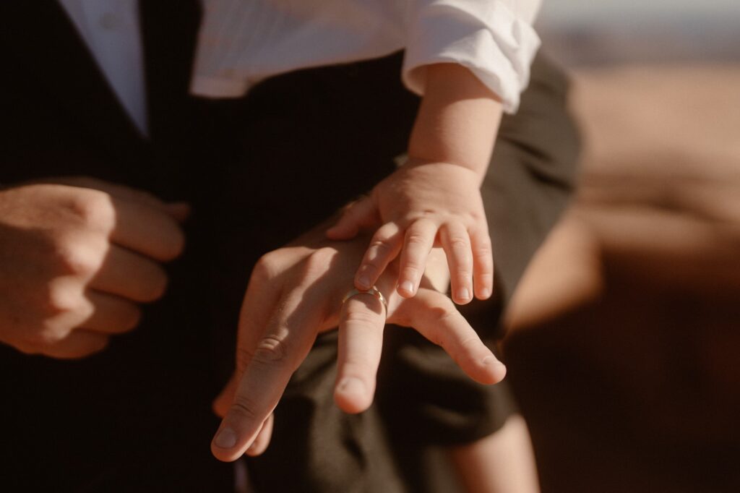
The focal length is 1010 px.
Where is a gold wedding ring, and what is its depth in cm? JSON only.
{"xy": [368, 291], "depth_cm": 49.1}
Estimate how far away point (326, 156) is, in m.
0.59
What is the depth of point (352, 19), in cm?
59.5
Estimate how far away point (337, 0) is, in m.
0.59
